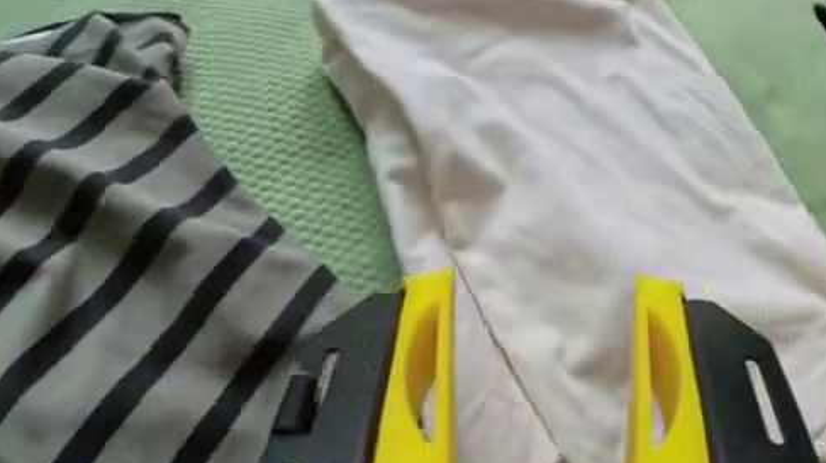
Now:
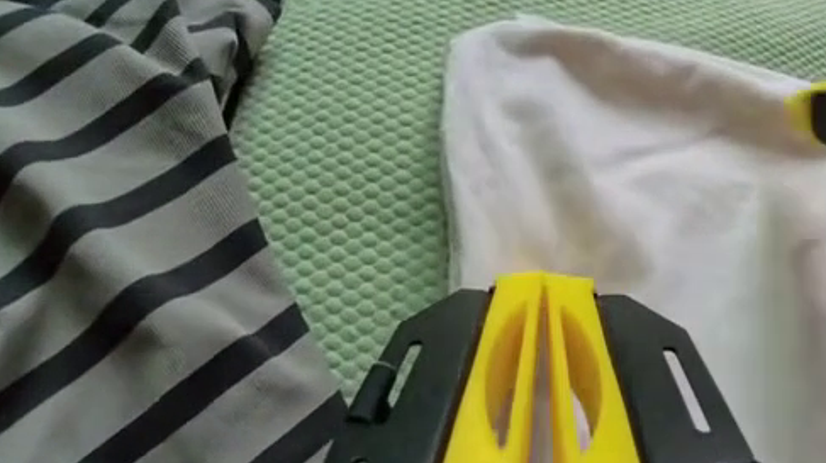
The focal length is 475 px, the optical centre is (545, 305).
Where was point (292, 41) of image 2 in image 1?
[202, 53]
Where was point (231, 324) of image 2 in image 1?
[233, 231]
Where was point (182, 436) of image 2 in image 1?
[217, 315]
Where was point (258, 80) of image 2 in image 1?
[186, 84]
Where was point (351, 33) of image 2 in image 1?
[248, 36]
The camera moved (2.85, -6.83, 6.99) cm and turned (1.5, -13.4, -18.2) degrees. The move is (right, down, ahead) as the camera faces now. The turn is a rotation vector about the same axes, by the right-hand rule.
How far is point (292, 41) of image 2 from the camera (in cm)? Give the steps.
Match in image 1: (202, 53)
Lens distortion: too large to triangulate
Estimated depth ≈ 19.4 cm
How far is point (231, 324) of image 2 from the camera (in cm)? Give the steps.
Match in image 1: (233, 231)
Lens distortion: too large to triangulate
Estimated depth ≈ 13.8 cm
